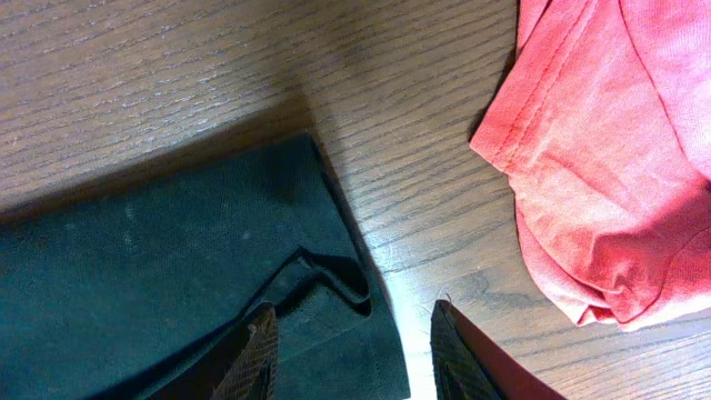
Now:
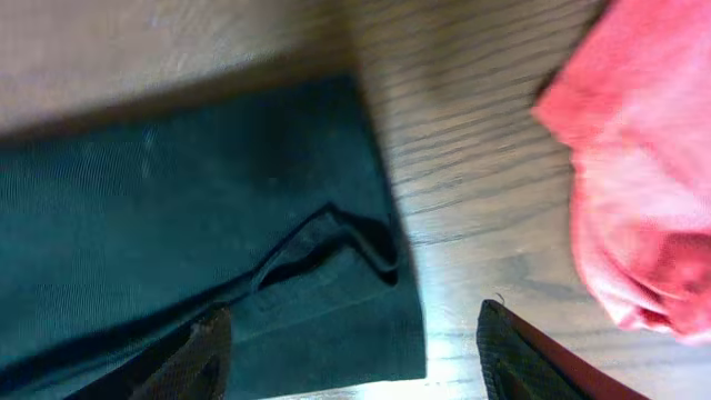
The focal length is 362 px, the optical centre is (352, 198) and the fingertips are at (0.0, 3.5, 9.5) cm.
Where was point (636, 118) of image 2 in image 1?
[554, 144]
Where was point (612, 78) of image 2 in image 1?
[529, 114]
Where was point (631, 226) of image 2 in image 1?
[567, 234]
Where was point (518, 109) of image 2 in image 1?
[457, 145]
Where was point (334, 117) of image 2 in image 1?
[297, 173]
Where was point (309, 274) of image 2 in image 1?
[290, 315]
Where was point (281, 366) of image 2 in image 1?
out of view
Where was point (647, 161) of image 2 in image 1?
[569, 179]
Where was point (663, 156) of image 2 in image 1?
[582, 173]
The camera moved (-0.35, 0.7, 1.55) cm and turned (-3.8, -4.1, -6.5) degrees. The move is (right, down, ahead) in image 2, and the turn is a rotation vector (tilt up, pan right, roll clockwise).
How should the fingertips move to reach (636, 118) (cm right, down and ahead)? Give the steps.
In image 1: (554, 144)
Lens distortion: small
Without the rotation = (554, 144) rotated by (3.8, 4.1, 6.5) degrees = (598, 142)
Shift in x = 598 - 636 = -38 px
Pixels from centre = 598 - 352 = 246 px
Depth = (focal length * move right - pixels from centre * move ahead) / shift = (362 * (-0.35) - 246 * 1.55) / (-38) = (-126.7 - 381.3) / (-38) = -508 / (-38) = 13.4 cm
Right of the camera: about 10.7 cm
Down from the camera: about -3.0 cm
From the fingertips = (right, down, depth) - fingertips = (10.7, -3.0, 13.4) - (0.0, 3.5, 9.5) = (10.7, -6.5, 3.9) cm
If I closed now, would that point be between the fingertips? no
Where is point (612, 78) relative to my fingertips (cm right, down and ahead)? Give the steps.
In image 1: (529, 114)
Lens distortion: small
Without the rotation = (529, 114) rotated by (3.8, 4.1, 6.5) degrees = (576, 108)
Shift in x = 576 - 612 = -36 px
Pixels from centre = 576 - 352 = 224 px
Depth = (focal length * move right - pixels from centre * move ahead) / shift = (362 * (-0.35) - 224 * 1.55) / (-36) = (-126.7 - 347.2) / (-36) = -473.9 / (-36) = 13.2 cm
Right of the camera = (x - centre x) * depth / focal length = (612 - 352) * 13.2 / 362 = 9.5 cm
Down from the camera = (y - centre y) * depth / focal length = (78 - 198) * 13.2 / 362 = -4.4 cm
From the fingertips = (right, down, depth) - fingertips = (9.5, -4.4, 13.2) - (0.0, 3.5, 9.5) = (9.5, -7.9, 3.7) cm
If I closed now, would that point be between the fingertips? no
